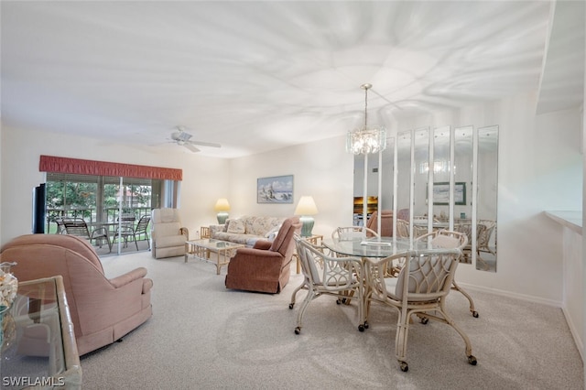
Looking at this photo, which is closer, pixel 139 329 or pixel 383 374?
pixel 383 374

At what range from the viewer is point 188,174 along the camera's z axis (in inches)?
269

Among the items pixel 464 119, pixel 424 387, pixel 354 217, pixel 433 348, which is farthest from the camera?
pixel 354 217

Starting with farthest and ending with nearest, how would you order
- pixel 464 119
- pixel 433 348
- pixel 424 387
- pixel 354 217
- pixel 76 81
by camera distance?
pixel 354 217
pixel 464 119
pixel 76 81
pixel 433 348
pixel 424 387

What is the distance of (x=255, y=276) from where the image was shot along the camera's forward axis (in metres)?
3.34

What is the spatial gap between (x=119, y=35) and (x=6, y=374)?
7.30 ft

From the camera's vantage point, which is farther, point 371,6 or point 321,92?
point 321,92

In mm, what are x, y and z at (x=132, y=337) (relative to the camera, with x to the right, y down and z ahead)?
(-1427, 1265, 2271)

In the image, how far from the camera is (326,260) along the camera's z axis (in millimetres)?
2359

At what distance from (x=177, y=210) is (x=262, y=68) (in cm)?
455

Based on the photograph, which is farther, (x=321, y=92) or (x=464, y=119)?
(x=464, y=119)

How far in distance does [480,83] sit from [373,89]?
114 cm

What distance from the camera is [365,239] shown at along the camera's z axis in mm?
3336

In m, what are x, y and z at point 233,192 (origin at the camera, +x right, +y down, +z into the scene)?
(-1.77, -0.07, 7.55)

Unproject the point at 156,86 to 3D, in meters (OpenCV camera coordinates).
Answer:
(-1.56, -1.24, 2.92)

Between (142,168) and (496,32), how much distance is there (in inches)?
257

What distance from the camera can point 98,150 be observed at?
542cm

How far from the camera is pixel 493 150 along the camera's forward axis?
133 inches

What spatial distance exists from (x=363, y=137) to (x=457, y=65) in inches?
41.4

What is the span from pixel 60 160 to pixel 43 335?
529 centimetres

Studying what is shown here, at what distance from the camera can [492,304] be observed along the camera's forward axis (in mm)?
2984

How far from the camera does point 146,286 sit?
2.47 metres

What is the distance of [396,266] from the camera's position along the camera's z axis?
3223 mm
